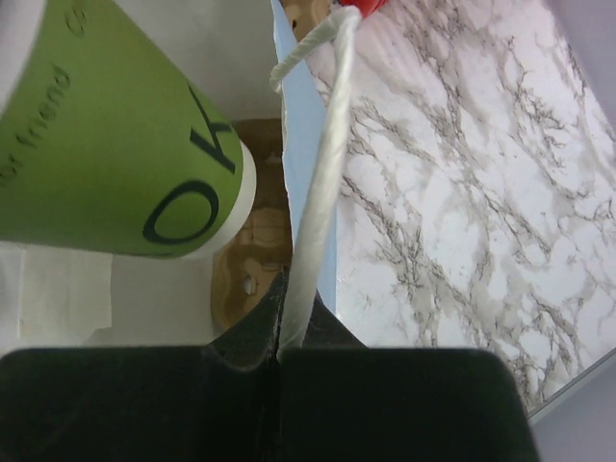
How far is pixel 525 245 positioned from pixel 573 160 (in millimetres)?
150

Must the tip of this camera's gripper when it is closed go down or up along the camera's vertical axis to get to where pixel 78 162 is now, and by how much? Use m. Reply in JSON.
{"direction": "up", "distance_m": 0.036}

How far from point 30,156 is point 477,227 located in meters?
0.51

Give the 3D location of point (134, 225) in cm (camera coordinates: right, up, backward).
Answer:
(-5.3, 0.2, -11.4)

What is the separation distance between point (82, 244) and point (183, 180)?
0.04m

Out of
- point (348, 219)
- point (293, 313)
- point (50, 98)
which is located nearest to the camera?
point (50, 98)

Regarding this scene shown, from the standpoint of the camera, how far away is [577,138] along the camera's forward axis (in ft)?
1.78

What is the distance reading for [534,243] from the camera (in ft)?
1.71

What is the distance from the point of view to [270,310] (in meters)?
0.10

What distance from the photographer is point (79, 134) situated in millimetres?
83

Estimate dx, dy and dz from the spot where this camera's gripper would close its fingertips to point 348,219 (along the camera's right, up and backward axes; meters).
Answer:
(0.054, 0.036, -0.325)

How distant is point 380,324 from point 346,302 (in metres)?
0.05

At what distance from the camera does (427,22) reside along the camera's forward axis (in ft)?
1.66

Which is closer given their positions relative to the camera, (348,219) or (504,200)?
(348,219)

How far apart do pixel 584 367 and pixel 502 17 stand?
507mm

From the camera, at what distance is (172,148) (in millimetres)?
110

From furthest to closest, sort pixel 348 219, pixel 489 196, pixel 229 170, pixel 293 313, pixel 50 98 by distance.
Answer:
pixel 489 196 → pixel 348 219 → pixel 229 170 → pixel 293 313 → pixel 50 98

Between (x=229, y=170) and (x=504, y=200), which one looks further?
(x=504, y=200)

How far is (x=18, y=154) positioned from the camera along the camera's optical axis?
7.6 centimetres

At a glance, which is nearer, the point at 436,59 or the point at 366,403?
the point at 366,403

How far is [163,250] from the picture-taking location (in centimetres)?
13.3

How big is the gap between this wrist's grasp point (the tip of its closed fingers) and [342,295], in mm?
328

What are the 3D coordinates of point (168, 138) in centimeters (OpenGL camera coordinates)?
(-4.0, 2.7, -10.8)

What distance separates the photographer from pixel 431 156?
49.9cm

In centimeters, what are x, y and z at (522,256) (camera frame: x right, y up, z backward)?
(29.1, -3.2, -51.6)

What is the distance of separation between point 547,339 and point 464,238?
187 millimetres

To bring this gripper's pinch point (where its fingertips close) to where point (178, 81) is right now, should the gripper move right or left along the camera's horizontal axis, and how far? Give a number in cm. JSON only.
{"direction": "left", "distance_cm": 3.5}
